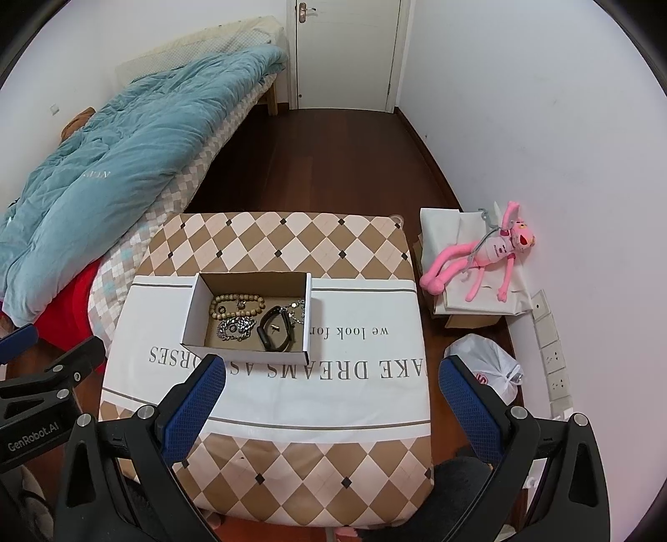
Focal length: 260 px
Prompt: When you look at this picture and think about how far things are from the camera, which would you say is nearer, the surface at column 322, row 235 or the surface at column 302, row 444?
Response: surface at column 302, row 444

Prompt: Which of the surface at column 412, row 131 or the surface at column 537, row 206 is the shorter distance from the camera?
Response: surface at column 537, row 206

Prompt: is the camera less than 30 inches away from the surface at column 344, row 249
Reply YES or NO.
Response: YES

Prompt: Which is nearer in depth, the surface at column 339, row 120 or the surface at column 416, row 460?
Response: surface at column 416, row 460

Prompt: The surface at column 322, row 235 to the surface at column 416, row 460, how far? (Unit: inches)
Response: 17.1

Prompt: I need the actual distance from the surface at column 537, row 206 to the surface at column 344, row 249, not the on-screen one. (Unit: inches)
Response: 26.6

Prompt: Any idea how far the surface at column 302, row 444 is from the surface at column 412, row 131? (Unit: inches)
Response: 79.8

